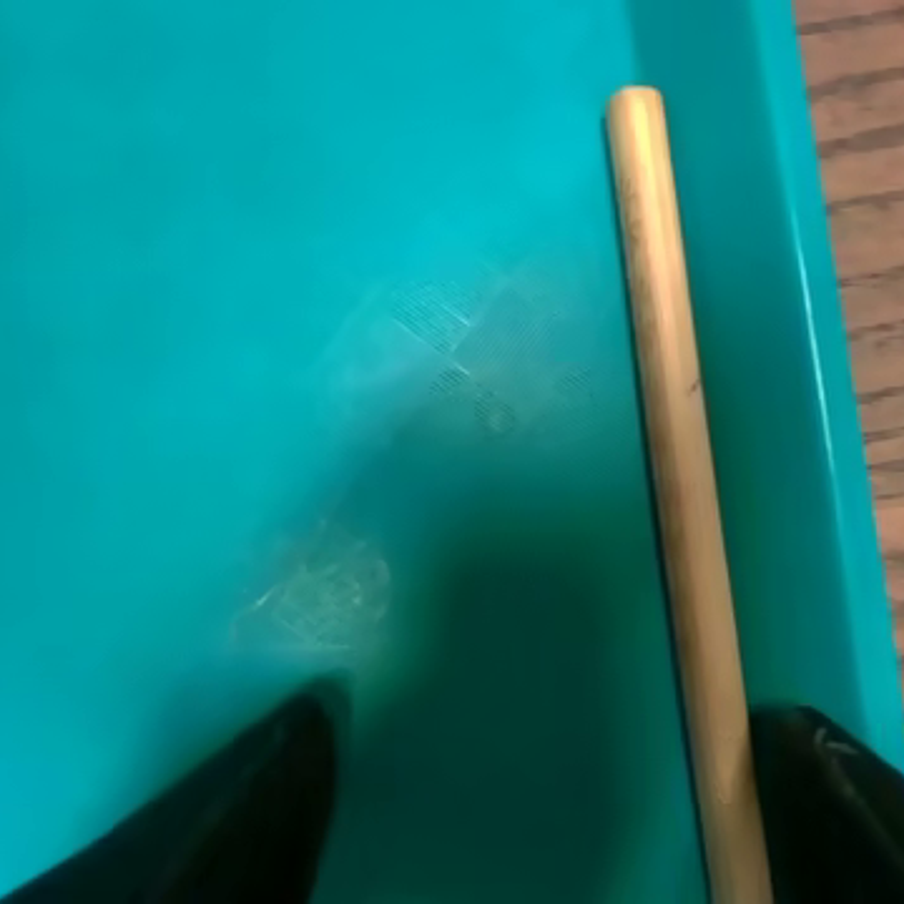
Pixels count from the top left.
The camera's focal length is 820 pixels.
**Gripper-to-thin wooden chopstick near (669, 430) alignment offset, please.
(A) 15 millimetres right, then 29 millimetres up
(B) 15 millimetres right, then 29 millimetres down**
(A) 15 millimetres right, then 29 millimetres up

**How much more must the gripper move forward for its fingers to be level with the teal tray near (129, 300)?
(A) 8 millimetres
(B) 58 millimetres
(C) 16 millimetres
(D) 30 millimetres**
(D) 30 millimetres

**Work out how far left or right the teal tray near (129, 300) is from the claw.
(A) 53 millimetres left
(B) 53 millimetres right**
(A) 53 millimetres left

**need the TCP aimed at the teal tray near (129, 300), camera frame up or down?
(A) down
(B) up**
(B) up

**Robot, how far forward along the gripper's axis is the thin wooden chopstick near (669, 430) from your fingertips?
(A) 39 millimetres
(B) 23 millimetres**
(B) 23 millimetres

